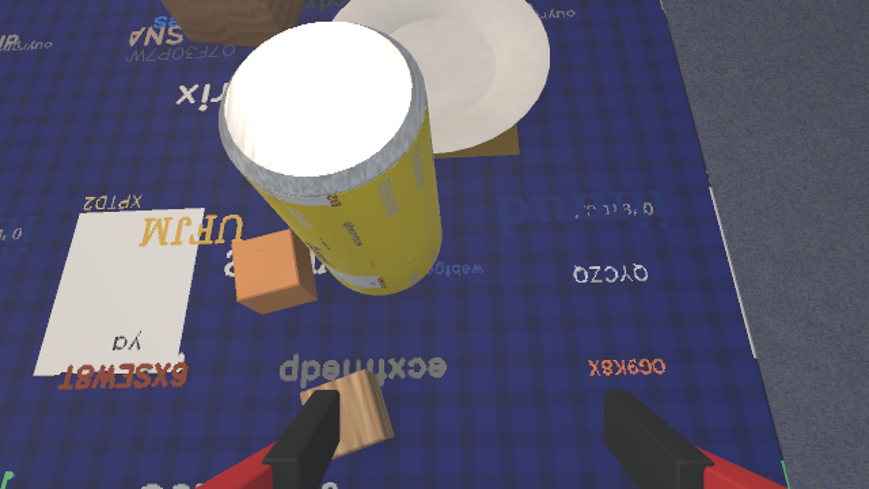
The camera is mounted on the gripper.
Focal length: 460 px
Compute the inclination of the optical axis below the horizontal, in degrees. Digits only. 69
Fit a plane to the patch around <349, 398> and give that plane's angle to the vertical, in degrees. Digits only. 90
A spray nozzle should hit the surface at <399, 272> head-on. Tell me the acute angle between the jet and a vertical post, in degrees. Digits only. 90
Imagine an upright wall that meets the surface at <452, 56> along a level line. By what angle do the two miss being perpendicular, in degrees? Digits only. 0
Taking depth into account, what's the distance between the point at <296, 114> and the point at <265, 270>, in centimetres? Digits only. 10
